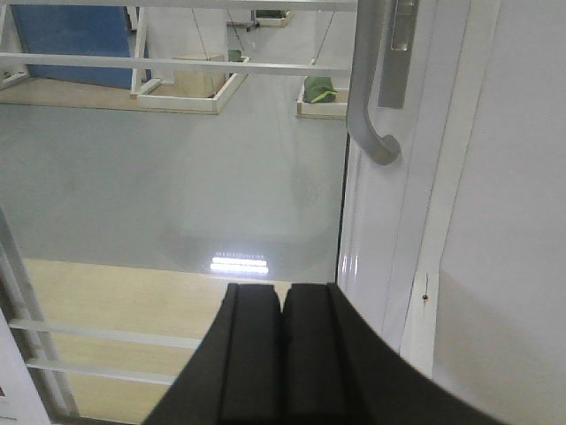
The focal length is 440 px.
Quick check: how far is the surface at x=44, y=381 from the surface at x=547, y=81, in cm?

approx. 101.4 centimeters

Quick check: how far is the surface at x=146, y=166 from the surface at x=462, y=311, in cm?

approx. 49.5 centimeters

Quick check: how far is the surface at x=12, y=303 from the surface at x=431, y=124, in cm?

approx. 77.0 centimeters

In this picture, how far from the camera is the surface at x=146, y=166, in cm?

approx. 60.2 centimeters

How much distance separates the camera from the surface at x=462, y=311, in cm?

approx. 64.1 centimeters

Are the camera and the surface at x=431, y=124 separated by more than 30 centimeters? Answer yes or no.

yes

